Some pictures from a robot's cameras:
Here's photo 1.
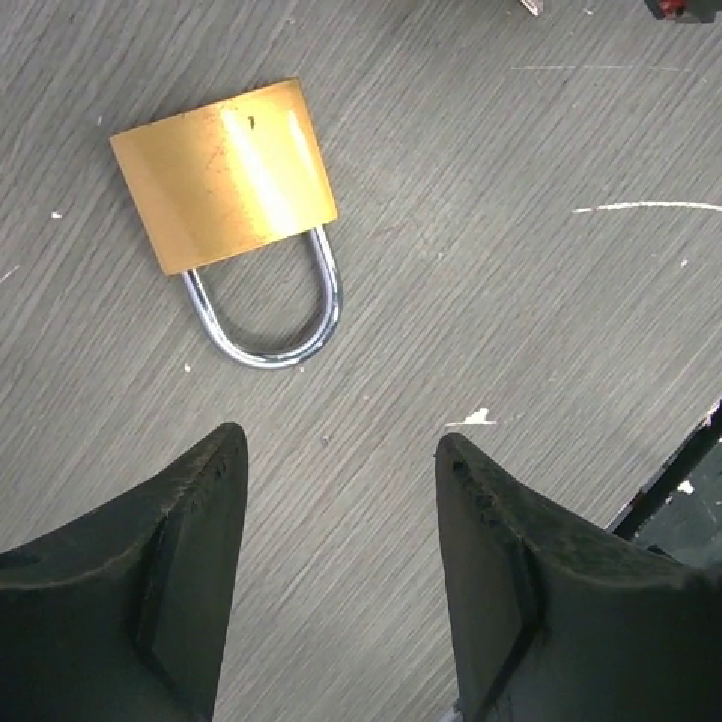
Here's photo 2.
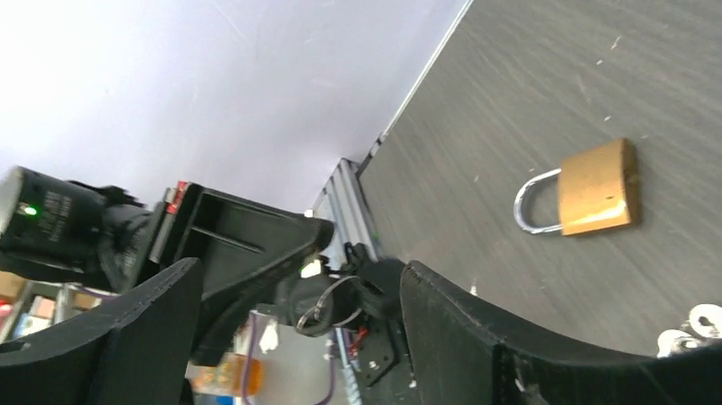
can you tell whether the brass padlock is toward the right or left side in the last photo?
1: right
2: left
1
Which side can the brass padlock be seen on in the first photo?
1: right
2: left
2
